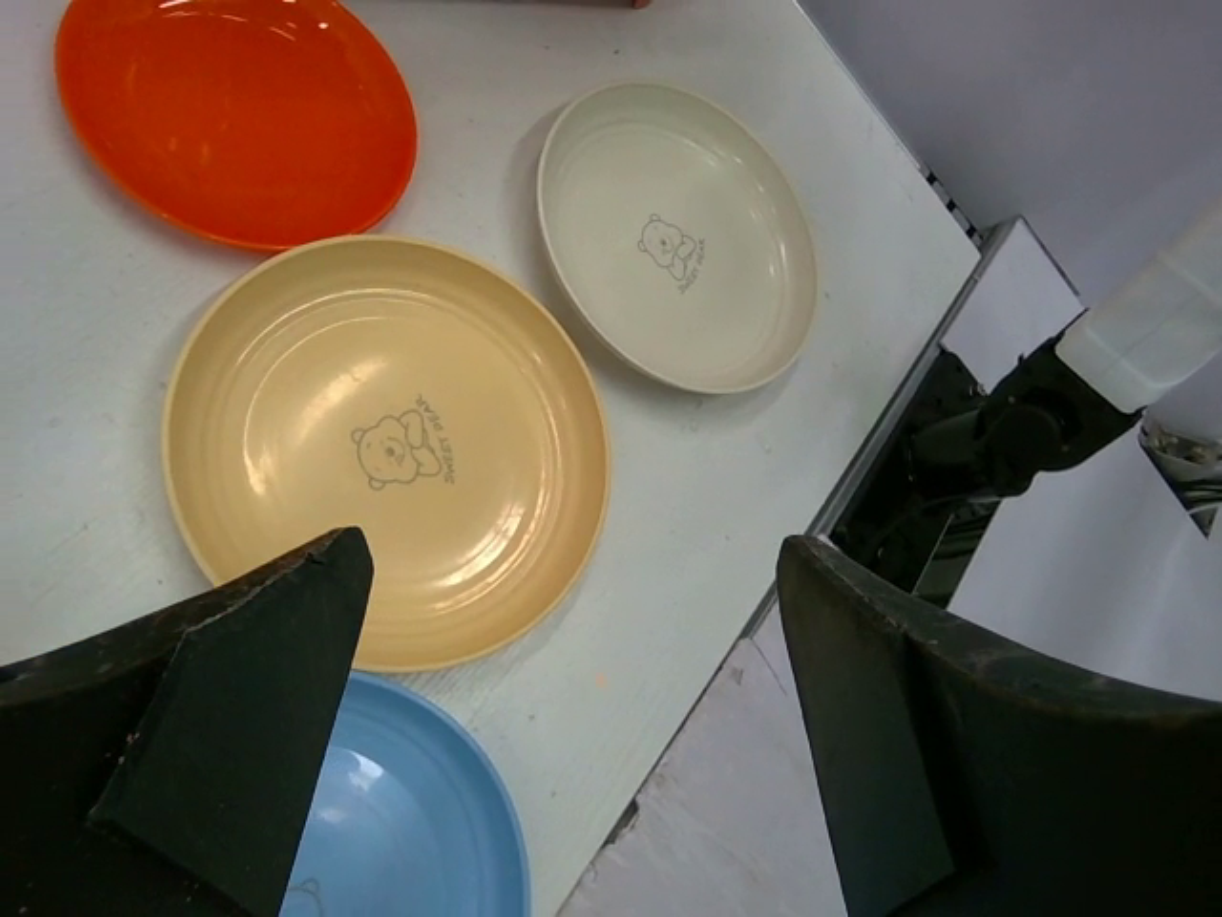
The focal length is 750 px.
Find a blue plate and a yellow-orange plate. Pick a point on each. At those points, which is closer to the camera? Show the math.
Blue plate: pixel (413, 831), depth ~ 31.7 cm
Yellow-orange plate: pixel (371, 383), depth ~ 35.2 cm
Comparison: 31.7 < 35.2
Closer: blue plate
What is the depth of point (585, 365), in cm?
41.5
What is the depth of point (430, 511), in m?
0.352
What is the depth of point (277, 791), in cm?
11.1
